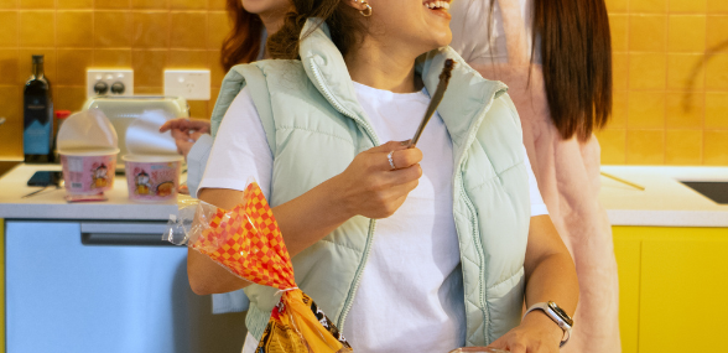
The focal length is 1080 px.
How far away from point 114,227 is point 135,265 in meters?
0.10

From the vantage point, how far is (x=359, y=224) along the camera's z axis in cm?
140

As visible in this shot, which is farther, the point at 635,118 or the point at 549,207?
the point at 635,118

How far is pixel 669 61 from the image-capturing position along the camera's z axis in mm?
3159

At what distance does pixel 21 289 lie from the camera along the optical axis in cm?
237

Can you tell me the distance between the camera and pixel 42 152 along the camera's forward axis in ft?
9.56

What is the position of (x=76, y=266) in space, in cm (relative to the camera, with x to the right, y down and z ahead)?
(-64, 20, 238)

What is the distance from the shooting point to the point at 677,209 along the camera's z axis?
2531mm

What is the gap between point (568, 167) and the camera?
2083mm

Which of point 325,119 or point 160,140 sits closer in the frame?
point 325,119

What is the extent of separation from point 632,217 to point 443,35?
115cm

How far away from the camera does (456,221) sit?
1430 millimetres

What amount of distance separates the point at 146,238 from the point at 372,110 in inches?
40.3

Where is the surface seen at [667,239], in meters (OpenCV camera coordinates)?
(0.68, 0.14, 2.54)

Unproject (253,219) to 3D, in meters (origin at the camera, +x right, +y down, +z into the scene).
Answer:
(-0.11, 0.04, 1.09)

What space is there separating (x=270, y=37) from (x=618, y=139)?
1.72 meters

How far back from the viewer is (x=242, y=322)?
2464 mm

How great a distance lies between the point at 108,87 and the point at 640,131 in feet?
5.00

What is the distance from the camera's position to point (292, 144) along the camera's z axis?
4.72 ft

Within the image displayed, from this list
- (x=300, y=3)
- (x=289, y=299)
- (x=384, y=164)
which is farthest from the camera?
(x=300, y=3)

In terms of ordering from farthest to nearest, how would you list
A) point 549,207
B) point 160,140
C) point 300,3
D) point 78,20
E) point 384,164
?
1. point 78,20
2. point 160,140
3. point 549,207
4. point 300,3
5. point 384,164

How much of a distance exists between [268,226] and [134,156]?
4.60 feet

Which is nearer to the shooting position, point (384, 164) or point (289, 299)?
point (289, 299)
